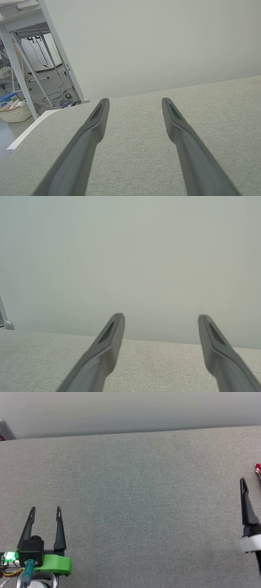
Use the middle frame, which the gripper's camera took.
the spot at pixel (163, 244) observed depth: 0.575 metres
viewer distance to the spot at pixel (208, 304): 0.582 metres
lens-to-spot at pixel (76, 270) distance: 0.705 metres
